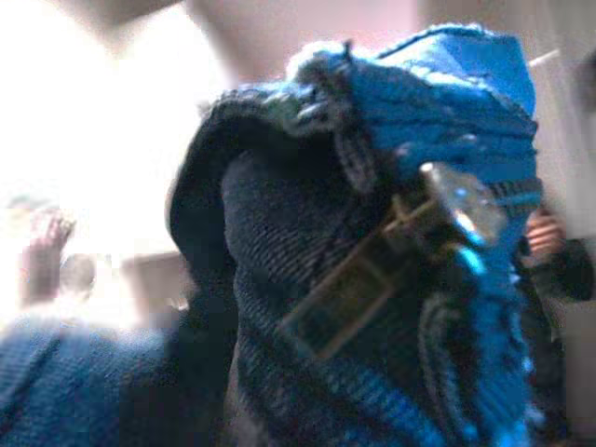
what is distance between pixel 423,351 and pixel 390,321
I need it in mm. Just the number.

8

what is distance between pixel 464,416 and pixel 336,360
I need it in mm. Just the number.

25

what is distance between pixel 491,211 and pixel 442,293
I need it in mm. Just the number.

18

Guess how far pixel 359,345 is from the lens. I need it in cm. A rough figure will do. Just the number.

7

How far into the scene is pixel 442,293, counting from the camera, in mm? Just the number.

67

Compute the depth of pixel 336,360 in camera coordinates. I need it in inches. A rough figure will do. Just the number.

3

